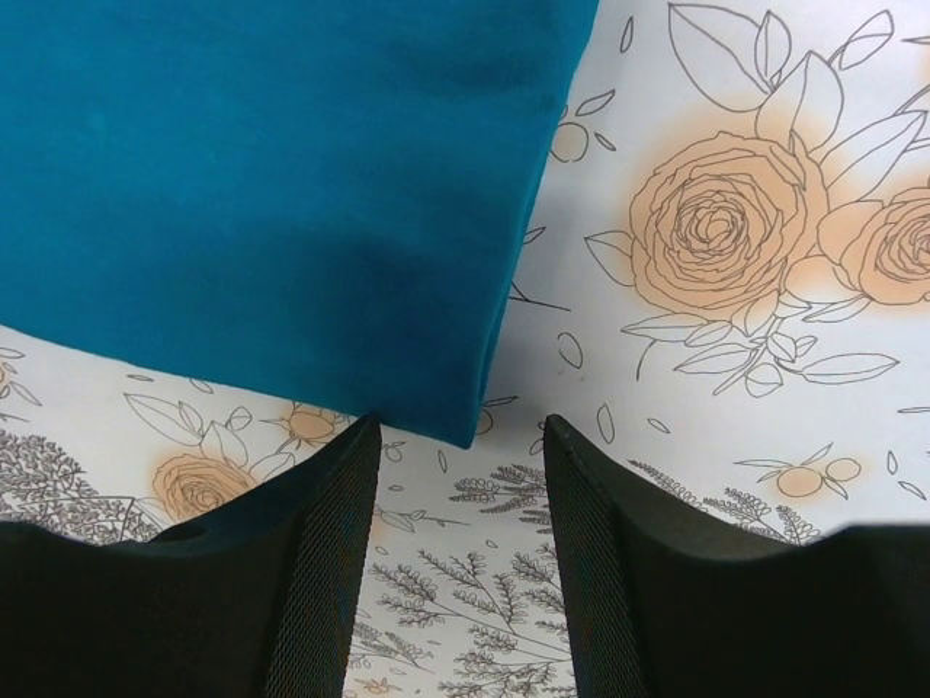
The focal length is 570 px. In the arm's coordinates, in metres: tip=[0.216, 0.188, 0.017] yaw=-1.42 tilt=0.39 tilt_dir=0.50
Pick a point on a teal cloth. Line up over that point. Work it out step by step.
Teal cloth: at (269, 197)
Where the gripper would land: (462, 421)
Offset right in the picture ≈ -0.041 m
Offset up in the picture ≈ 0.060 m
Picture right, in the arm's axes = (cos(yaw), sin(yaw)) = (cos(-1.42), sin(-1.42)) = (0.150, -0.989)
Picture up, in the arm's axes = (-sin(yaw), cos(yaw)) = (0.989, 0.150)
Move = offset right · picture right + offset up · picture up = -0.041 · (0.150, -0.989) + 0.060 · (0.989, 0.150) = (0.053, 0.050) m
Target = tip + move = (0.216, 0.188) + (0.053, 0.050) = (0.269, 0.238) m
Length of the move = √(0.053² + 0.050²) = 0.073 m
Lined up to begin with (within 0.02 m)? 0.073 ≥ 0.02, so no
